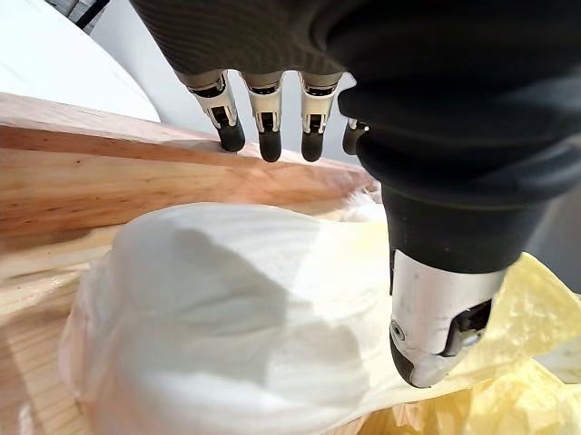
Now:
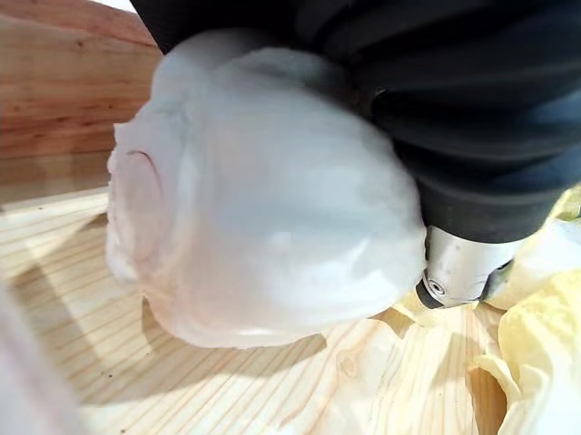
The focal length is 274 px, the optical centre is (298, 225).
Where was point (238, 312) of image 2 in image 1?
out of view
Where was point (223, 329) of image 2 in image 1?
out of view
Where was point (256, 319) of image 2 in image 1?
out of view
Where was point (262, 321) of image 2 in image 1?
out of view
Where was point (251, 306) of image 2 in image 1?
out of view
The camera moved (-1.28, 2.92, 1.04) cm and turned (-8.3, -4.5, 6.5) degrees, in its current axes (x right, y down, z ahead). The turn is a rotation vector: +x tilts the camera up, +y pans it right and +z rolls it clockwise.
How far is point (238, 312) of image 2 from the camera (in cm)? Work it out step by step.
Match in image 1: out of view, so can't triangulate
Depth by eye ≈ 6.6 cm
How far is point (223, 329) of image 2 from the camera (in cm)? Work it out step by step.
Match in image 1: out of view, so can't triangulate
Depth by eye ≈ 7.0 cm
